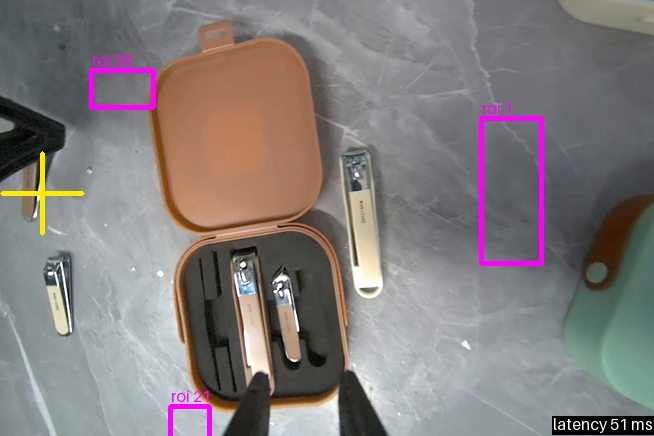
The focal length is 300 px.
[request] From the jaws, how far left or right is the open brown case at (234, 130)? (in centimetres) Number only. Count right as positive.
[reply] -3.4
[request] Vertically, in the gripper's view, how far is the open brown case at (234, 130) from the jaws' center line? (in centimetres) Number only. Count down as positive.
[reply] -5.3
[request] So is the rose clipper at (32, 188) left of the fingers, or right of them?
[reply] left
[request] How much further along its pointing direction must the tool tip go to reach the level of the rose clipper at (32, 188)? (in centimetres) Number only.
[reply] 14.9
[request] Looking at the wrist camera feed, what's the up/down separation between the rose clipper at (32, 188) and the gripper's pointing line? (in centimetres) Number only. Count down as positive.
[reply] -0.9
